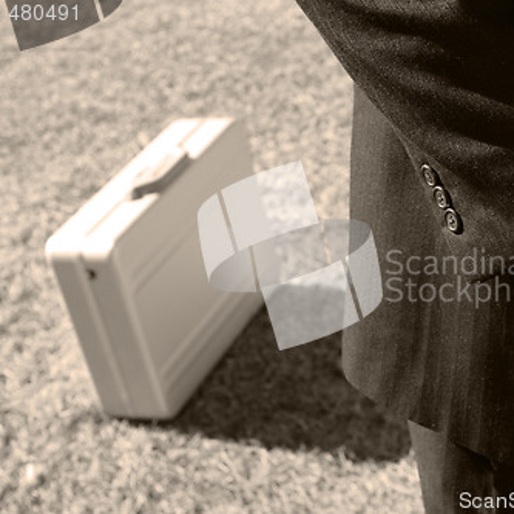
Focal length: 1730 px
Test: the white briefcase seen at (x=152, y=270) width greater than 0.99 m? no
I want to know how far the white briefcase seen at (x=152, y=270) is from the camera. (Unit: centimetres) Estimated at 272.7 cm.
